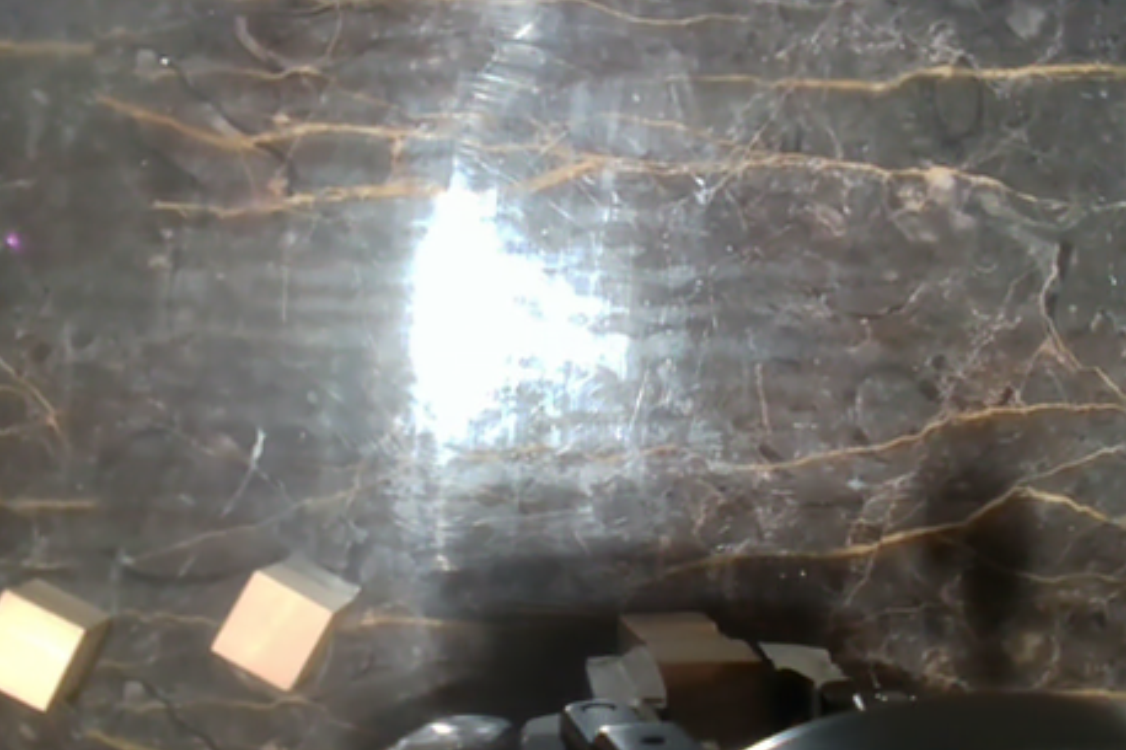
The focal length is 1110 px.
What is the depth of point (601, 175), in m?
0.262
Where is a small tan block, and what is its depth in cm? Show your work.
Pixel: (35, 652)
Edges: (12, 696), (64, 593)
Size in pixels = sqrt((64 - 12)**2 + (696 - 593)**2) = 115 px
Actual size ~ 2.4 cm
Distance = focal length * actual size / size in pixels = 1110 * 2.4 / 115 = 23.2 cm
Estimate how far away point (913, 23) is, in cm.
26.3
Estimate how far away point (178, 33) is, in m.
0.261
